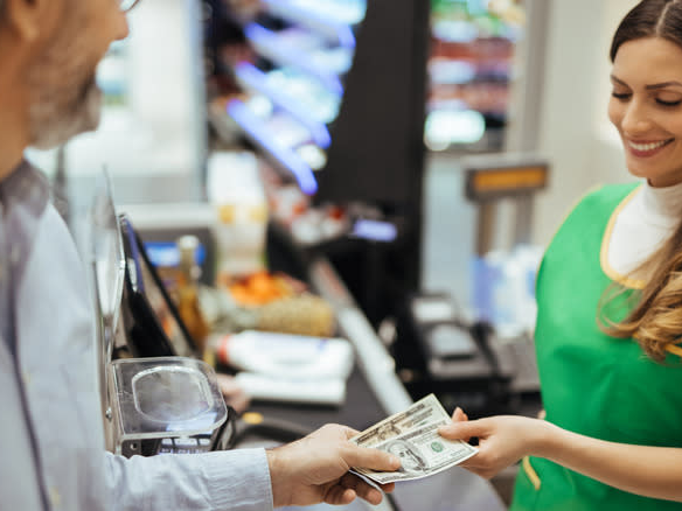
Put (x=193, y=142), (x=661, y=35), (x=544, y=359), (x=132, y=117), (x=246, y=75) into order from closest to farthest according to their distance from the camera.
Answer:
(x=661, y=35)
(x=544, y=359)
(x=193, y=142)
(x=132, y=117)
(x=246, y=75)

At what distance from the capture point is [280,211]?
4.84m

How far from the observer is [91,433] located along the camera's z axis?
1.13m

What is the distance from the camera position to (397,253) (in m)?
4.51

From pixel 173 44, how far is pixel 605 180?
10.3 ft

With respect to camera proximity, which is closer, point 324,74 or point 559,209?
point 559,209

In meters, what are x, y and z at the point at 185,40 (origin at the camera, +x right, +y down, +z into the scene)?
(-0.87, -1.21, 4.66)

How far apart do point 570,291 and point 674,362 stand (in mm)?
259

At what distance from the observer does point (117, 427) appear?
1376 millimetres

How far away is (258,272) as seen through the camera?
11.0 ft

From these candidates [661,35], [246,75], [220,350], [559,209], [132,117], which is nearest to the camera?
[661,35]

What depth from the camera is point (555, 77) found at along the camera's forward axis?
11.2 ft

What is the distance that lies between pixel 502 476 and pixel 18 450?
159cm

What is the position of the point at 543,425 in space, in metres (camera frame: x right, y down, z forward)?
(0.34, 0.29, 1.39)

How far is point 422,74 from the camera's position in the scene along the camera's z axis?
399cm

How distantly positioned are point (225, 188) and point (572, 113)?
148 cm

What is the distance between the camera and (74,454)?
108 cm

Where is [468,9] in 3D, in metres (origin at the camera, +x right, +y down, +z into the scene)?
(1.37, -2.64, 8.82)

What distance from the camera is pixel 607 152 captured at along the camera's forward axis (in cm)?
245

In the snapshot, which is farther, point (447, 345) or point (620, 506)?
point (447, 345)

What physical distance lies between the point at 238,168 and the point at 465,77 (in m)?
5.92

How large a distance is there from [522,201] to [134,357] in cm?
228

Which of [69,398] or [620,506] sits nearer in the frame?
[69,398]
